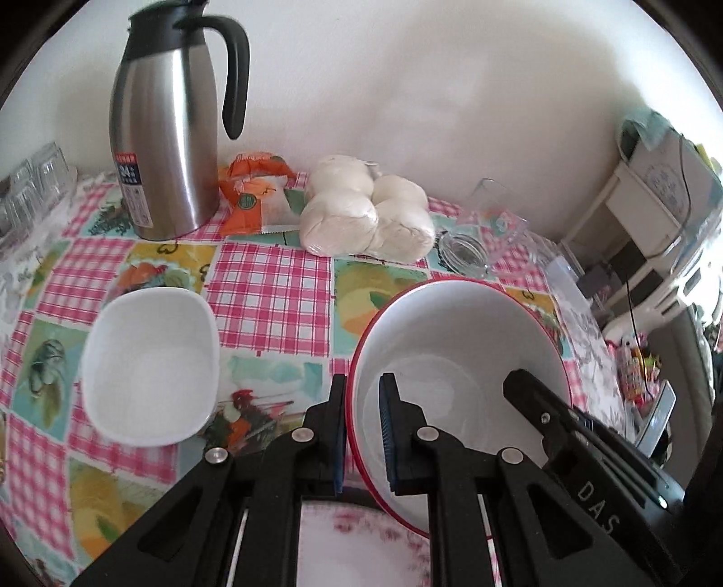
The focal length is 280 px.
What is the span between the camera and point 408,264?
330 mm

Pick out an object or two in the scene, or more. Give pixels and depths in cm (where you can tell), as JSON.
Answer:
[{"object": "checkered tablecloth", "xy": [271, 289], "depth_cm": 25.7}, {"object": "flowered plate", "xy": [362, 551]}, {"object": "orange packet", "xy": [253, 194], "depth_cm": 26.5}, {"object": "steel jug", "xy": [163, 136], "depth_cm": 16.9}, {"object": "red-edged bowl", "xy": [457, 343], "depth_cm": 15.4}, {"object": "square white bowl", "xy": [149, 366], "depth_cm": 18.4}]

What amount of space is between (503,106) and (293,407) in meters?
0.521

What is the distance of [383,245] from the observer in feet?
0.963

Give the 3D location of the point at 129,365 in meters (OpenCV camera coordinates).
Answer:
(-0.190, 0.045, 0.166)

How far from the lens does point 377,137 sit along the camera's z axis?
0.382 meters

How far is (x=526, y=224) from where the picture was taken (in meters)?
0.270

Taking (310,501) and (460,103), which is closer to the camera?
(310,501)

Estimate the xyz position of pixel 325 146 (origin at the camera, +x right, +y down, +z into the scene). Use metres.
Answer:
(-0.056, -0.264, 0.386)

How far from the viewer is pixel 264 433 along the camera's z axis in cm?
18.8

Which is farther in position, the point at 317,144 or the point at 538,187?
the point at 538,187

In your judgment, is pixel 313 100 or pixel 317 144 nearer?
pixel 313 100

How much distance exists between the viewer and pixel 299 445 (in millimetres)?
74

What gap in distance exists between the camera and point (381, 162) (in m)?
0.421

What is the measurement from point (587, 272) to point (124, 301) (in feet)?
2.030

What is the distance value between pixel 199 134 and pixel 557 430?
0.349 meters

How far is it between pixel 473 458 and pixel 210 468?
0.078 meters

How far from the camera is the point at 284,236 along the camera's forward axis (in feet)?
0.991
